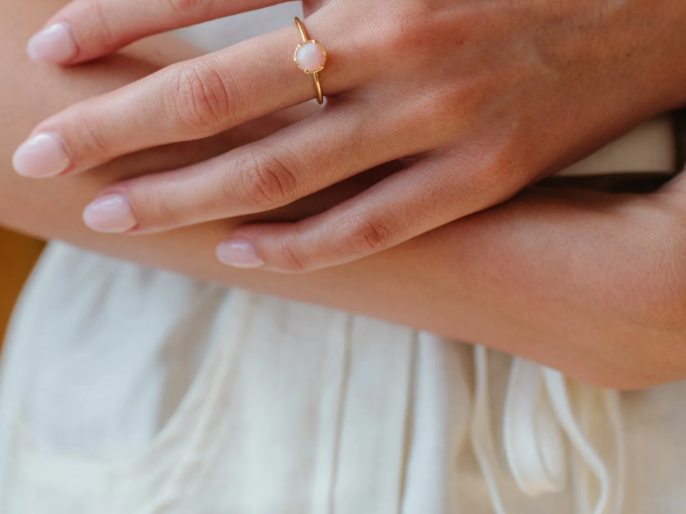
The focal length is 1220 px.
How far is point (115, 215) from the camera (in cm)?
27.3
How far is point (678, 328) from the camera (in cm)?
27.6
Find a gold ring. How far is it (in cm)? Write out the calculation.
Position in the image: (310, 58)
Opposite edges: (297, 18), (321, 103)
Size in the image = sqrt((321 - 297)^2 + (103 - 18)^2) = 88 px
Real size: about 1.9 cm
Distance from the camera = focal length * real size / size in the image = 1220 * 1.9 / 88 = 26.3 cm
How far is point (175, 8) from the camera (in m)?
0.27
